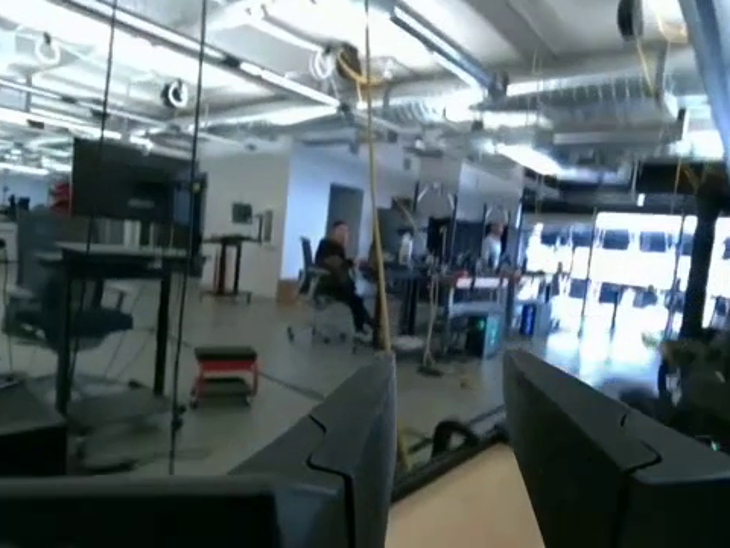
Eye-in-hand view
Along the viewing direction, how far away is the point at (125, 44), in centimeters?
490

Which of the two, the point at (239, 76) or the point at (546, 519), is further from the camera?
point at (239, 76)

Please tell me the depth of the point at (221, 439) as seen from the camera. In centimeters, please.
311

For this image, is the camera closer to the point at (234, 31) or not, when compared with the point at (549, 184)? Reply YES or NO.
YES

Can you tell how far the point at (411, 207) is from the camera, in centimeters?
623

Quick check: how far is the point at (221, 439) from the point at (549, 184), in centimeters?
469

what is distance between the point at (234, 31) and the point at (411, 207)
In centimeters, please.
278

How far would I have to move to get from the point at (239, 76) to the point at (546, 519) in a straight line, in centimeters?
575

